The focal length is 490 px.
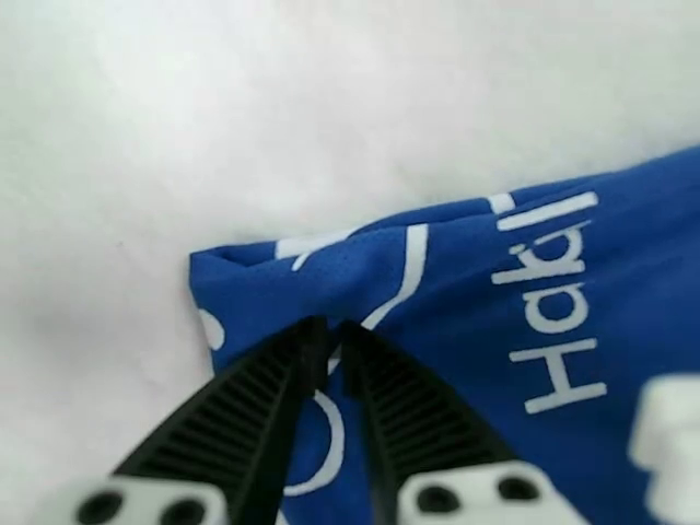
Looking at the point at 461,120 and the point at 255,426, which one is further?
the point at 461,120

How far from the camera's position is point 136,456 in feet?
0.28

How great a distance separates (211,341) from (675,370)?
0.12 metres

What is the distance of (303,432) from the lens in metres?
0.13

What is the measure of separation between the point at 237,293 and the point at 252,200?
23 mm

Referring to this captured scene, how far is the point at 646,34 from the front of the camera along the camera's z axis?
11.4 cm

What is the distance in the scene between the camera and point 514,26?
11.3 cm

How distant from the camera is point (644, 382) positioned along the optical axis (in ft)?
0.42

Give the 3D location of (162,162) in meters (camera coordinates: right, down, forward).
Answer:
(-0.046, -0.024, 0.121)

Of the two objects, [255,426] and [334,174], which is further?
[334,174]

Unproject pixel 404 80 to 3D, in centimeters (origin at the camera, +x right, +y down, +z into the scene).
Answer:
(1.3, -4.2, 11.5)

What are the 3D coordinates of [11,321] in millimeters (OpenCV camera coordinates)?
(-91, 16, 134)

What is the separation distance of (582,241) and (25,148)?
5.40 inches

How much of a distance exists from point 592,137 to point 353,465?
103mm

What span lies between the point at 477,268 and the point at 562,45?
0.06 metres

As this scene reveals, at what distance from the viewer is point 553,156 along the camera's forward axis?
4.78 inches

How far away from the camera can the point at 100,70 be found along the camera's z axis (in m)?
0.12

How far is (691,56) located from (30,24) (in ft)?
0.51

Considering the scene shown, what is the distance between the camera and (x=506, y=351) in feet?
0.42

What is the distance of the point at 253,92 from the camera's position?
116mm

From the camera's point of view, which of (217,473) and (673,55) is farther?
(673,55)
